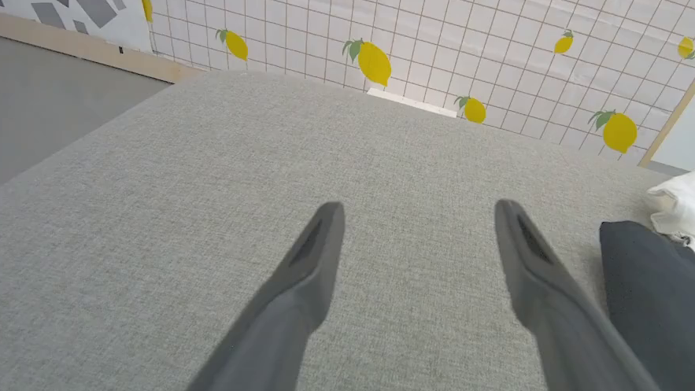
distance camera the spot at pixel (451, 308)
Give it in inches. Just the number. 8.0
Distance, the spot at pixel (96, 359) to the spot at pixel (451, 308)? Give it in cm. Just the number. 16.3
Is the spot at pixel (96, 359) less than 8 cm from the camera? no
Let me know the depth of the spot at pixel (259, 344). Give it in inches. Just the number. 2.9
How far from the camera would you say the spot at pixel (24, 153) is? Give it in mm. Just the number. 857
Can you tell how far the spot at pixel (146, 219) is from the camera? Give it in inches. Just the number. 9.6
